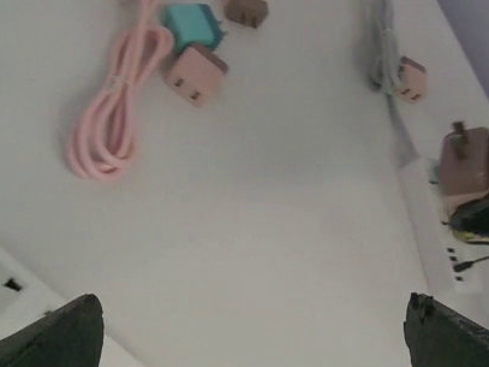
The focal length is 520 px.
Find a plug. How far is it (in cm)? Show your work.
Location: (197, 72)
Edge pixels: (181, 95), (213, 54)
Apparent size = √((213 − 181)² + (95 − 54)²) = 52 px
Real size ≈ 4.8 cm
Depth = focal length × real size / apparent size = 520 × 4.8 / 52 = 48.0 cm
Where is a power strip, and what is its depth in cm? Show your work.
Location: (445, 252)
Edge pixels: (421, 158), (458, 292)
Apparent size = √((458 − 421)² + (292 − 158)²) = 139 px
Real size ≈ 15.5 cm
Depth = focal length × real size / apparent size = 520 × 15.5 / 139 = 58.0 cm
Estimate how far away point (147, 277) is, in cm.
38.7
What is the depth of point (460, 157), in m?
0.28
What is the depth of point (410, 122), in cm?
64.3
